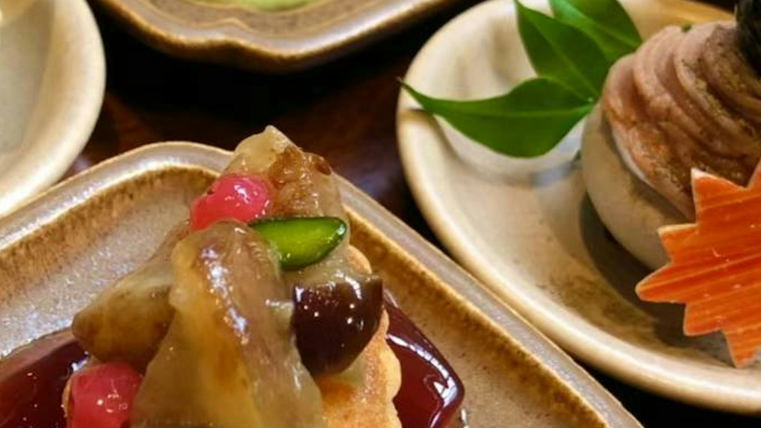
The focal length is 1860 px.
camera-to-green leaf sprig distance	283 mm
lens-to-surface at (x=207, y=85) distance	285 mm
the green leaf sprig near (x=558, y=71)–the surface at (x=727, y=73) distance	34 mm
